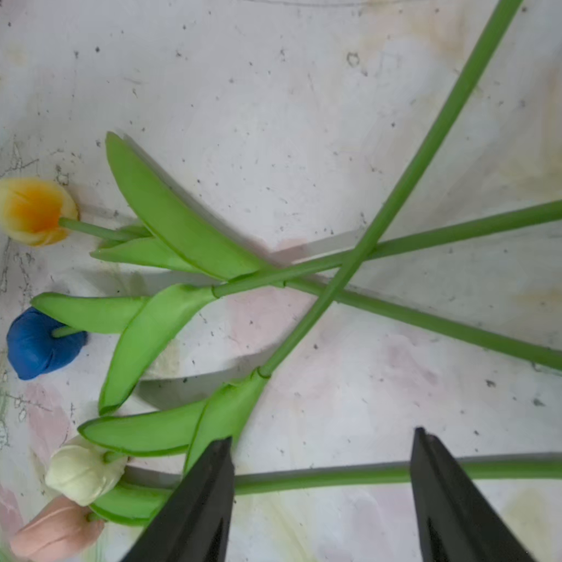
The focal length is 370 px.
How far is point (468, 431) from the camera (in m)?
0.129
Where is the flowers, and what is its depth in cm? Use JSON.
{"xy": [191, 246], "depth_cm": 15.6}
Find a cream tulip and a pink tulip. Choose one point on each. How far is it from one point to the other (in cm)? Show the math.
Cream tulip: pixel (84, 467), depth ≈ 19.9 cm
Pink tulip: pixel (54, 530), depth ≈ 21.9 cm
Difference in the image plane ≈ 5.5 cm
Depth difference = 21.9 - 19.9 = 2.0 cm
Total distance = √(difference in the image plane² + depth difference²) = √(5.5² + 2.0²) = 5.9 cm
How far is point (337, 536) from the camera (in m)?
0.161
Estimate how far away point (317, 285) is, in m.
0.146
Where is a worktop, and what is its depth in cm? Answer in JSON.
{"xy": [538, 69], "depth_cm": 10.4}
